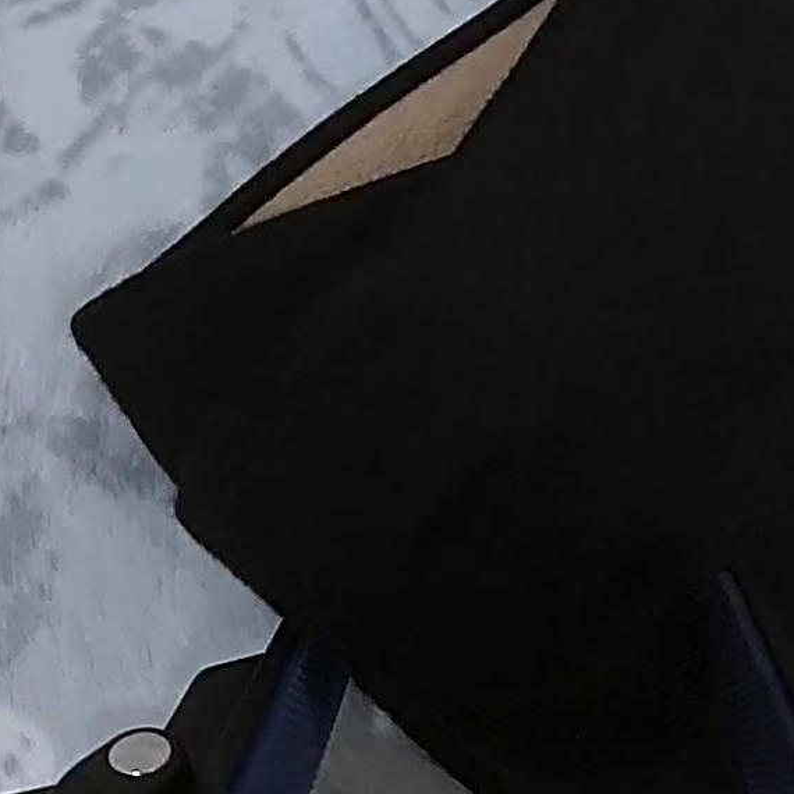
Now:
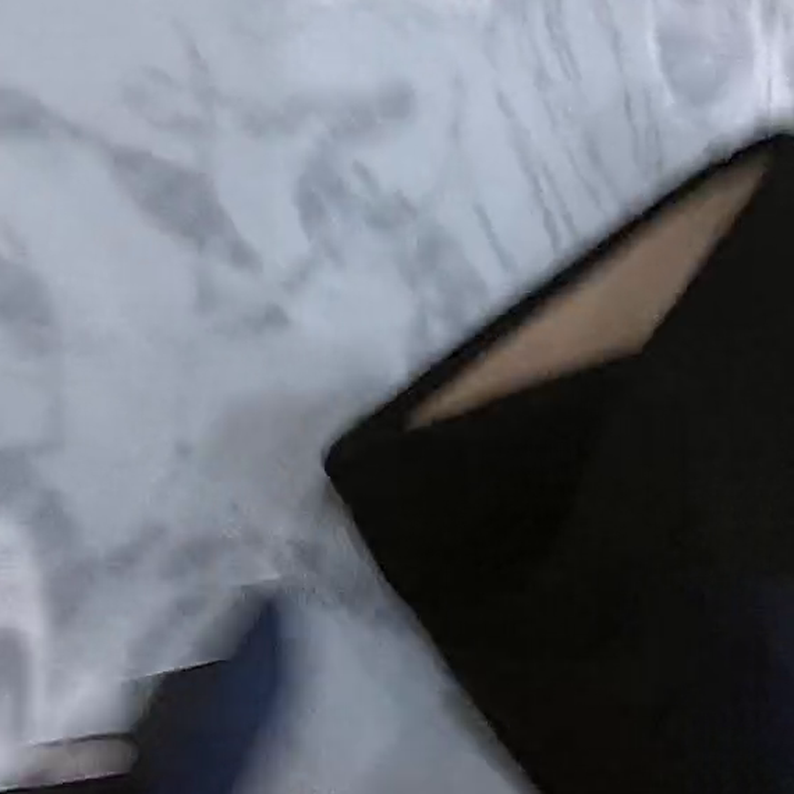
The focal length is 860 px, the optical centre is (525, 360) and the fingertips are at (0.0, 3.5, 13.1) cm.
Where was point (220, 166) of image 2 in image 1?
[0, 62]
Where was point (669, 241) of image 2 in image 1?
[522, 27]
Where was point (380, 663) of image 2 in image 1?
[177, 547]
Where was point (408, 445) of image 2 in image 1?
[155, 291]
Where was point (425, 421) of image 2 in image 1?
[179, 262]
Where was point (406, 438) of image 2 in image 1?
[152, 284]
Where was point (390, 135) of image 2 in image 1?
out of view
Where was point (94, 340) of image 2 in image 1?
out of view
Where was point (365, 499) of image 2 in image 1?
[113, 357]
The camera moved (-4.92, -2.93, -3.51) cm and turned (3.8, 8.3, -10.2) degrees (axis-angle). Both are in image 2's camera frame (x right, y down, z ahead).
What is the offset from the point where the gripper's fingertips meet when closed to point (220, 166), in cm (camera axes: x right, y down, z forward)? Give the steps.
Match in image 1: (0, 62)
Lens distortion: too large to triangulate
Estimated depth: about 16.3 cm
Right of the camera: about -6.2 cm
Down from the camera: about -3.9 cm
From the fingertips = (right, down, depth) - fingertips = (-6.2, -3.9, 16.3) - (0.0, 3.5, 13.1) = (-6.2, -7.4, 3.2) cm
Is that point where the fingertips would close? no
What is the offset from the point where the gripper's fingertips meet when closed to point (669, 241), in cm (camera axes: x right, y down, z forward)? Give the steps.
Match in image 1: (522, 27)
Lens distortion: large, but it has little effect on this depth
With the camera's turn undone = (522, 27) rotated by (-3.8, -8.3, 10.2) degrees = (452, 83)
Disparity in x = 452 - 669 = -217 px
Pixels from centre = 452 - 525 = -73 px
Depth = (focal length * move right - pixels from centre * move ahead) / disparity = (860 * (-4.92) - (-73) * (-3.51)) / (-217) = (-4231.2 - 256.23) / (-217) = -4487.43 / (-217) = 20.7 cm
Right of the camera = (x - centre x) * depth / focal length = (669 - 525) * 20.7 / 860 = 3.5 cm
Down from the camera = (y - centre y) * depth / focal length = (241 - 360) * 20.7 / 860 = -2.9 cm
From the fingertips = (right, down, depth) - fingertips = (3.5, -2.9, 20.7) - (0.0, 3.5, 13.1) = (3.5, -6.4, 7.6) cm
Is that point where the fingertips would close? no
